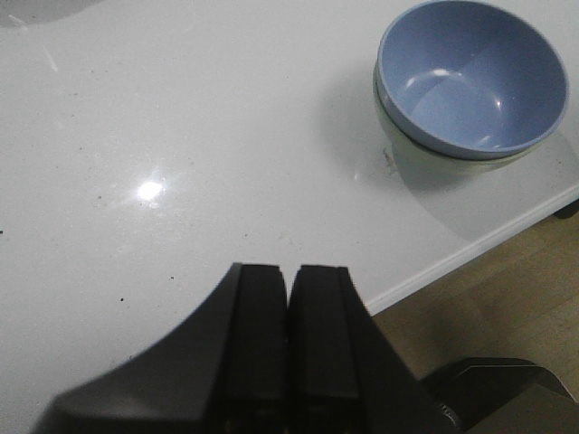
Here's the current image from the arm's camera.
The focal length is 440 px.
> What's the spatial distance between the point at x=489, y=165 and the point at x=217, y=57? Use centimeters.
25.6 centimeters
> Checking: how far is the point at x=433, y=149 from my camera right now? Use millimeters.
297 millimeters
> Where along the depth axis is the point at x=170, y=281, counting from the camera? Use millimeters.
326 millimeters
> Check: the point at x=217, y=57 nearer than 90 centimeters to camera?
yes
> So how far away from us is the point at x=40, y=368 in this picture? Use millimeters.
304 millimeters
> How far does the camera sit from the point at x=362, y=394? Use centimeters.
7.1 centimeters
